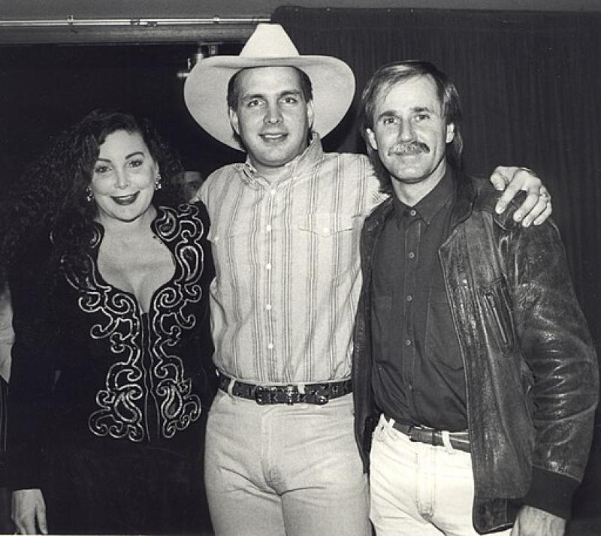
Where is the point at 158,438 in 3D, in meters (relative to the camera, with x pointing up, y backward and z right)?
(-0.48, -2.15, -0.40)

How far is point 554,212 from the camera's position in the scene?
221 centimetres

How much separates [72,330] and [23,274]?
218 mm

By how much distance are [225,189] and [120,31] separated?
0.54 metres

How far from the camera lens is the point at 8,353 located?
7.09 feet

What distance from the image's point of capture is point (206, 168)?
218 cm

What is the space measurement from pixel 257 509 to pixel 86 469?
55 centimetres

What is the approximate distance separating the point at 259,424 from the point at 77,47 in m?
1.16

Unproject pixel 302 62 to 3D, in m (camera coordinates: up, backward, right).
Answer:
(0.54, -2.01, 0.00)

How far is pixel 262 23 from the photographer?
6.96 ft

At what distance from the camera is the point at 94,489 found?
218 centimetres

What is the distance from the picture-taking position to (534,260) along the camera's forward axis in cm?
159

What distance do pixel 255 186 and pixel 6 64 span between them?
0.80 meters

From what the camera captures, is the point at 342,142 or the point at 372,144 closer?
the point at 372,144

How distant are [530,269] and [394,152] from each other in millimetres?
403

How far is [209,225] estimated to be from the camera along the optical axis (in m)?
2.09

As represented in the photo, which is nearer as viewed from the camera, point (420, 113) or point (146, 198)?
point (420, 113)

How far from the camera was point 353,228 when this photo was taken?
6.41ft

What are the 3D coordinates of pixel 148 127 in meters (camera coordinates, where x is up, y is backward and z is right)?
(0.40, -2.17, -0.43)

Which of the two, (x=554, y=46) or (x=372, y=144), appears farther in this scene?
(x=554, y=46)

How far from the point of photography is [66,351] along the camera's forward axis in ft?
6.93
